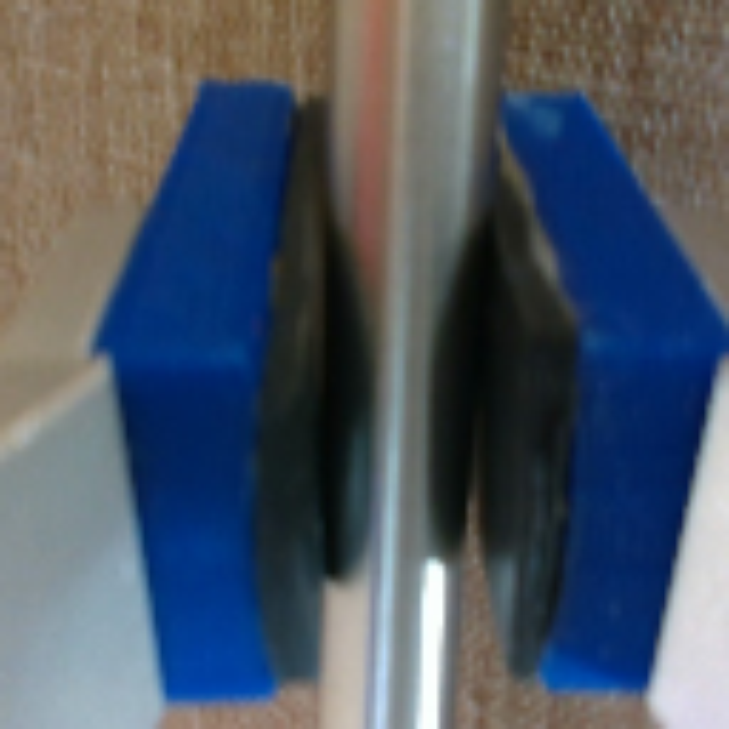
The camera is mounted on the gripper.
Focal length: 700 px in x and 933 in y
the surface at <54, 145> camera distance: 21.4 cm.
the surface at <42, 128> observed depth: 21.4 cm.
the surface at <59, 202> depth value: 21.7 cm.
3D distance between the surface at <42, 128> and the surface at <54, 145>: 0.5 cm.
